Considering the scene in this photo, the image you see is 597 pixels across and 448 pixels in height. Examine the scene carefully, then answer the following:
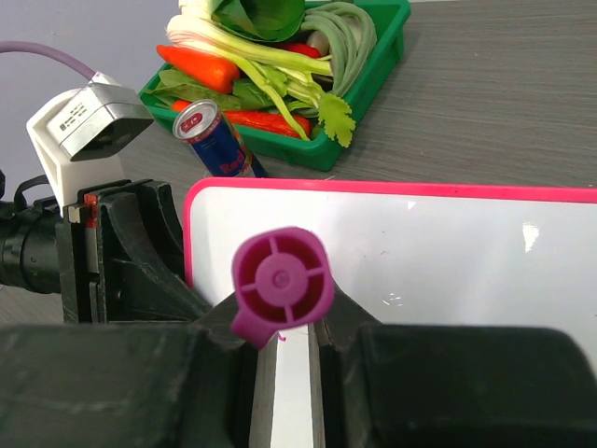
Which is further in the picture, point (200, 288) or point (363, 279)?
point (200, 288)

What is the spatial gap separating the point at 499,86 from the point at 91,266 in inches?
16.91

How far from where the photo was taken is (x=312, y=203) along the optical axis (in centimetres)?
19.9

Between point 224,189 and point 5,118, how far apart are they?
1.763 feet

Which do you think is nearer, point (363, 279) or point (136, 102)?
point (363, 279)

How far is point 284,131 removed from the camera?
426 millimetres

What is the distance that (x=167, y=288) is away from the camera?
21.9cm

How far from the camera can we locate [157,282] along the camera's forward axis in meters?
0.217

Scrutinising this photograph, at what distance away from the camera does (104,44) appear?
625 millimetres

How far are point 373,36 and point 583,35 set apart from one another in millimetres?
223

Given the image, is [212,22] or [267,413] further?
[212,22]

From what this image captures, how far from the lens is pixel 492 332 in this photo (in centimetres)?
3.4

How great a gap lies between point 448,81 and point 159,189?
0.358 meters

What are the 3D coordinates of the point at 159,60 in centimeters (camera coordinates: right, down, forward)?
(-27.4, -31.7, 70.4)

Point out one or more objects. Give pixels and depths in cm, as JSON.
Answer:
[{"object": "pink-capped marker", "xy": [282, 284], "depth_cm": 6.1}]

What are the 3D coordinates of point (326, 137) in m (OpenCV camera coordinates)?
(0.027, -0.089, 0.379)

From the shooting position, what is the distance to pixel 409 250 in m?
0.176

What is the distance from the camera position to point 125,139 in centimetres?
22.1
